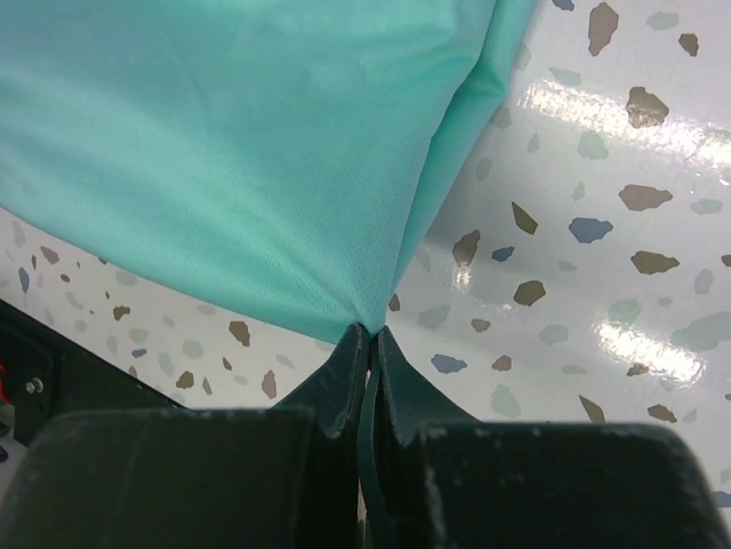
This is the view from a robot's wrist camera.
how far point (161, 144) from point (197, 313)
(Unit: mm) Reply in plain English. Roughly 169 mm.
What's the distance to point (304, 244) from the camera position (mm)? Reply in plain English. The depth is 148 mm.
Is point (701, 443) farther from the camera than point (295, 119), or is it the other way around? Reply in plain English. Point (701, 443), I'd say.
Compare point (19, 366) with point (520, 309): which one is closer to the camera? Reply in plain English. That's point (520, 309).
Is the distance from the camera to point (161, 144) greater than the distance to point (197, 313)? no
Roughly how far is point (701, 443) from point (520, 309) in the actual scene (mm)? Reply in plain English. Close to 107 mm.
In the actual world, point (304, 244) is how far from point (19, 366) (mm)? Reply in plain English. Straight line: 381 mm.
